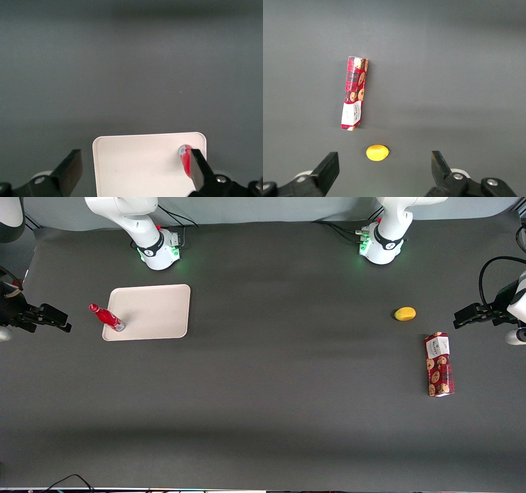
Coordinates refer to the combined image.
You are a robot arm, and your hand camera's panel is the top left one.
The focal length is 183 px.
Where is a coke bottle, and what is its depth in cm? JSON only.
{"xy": [186, 162], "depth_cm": 56.3}
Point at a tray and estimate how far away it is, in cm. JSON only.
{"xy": [134, 166], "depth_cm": 62.6}
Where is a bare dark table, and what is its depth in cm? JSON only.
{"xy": [143, 70], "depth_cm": 59.3}
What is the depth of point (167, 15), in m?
0.57
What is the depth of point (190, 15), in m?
0.57
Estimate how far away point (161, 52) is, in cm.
58.7
